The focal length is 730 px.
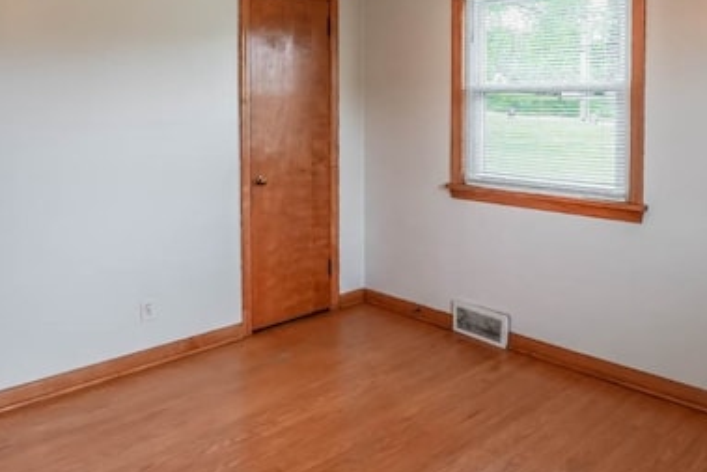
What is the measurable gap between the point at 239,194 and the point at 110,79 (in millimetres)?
989

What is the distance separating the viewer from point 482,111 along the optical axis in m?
4.17

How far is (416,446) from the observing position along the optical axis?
300 centimetres

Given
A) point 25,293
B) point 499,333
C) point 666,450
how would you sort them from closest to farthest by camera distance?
point 666,450, point 25,293, point 499,333

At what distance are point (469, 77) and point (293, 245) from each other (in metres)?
1.50

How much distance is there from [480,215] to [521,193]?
336 mm

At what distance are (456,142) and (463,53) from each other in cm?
52

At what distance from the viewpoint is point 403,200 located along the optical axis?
4.71m

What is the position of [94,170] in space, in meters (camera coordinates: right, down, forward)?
(-1.27, -0.32, 3.62)

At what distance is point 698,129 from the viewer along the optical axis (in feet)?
10.4

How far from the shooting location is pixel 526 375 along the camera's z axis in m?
3.73

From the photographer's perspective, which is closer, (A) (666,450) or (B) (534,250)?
(A) (666,450)

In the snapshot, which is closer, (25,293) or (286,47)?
(25,293)

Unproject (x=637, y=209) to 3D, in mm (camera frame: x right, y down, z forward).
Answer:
(1358, -126, 3414)

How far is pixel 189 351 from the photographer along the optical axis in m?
4.12

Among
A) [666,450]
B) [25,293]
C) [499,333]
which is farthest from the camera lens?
[499,333]

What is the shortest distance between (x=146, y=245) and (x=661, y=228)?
2.59 m

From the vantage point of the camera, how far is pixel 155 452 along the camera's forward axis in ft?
9.84

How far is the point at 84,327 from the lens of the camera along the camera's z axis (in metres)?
3.68

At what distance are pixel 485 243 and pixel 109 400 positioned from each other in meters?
2.18

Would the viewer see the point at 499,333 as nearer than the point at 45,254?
No

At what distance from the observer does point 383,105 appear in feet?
15.6

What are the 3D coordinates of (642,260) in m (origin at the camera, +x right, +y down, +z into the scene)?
(1.40, 0.12, 3.46)
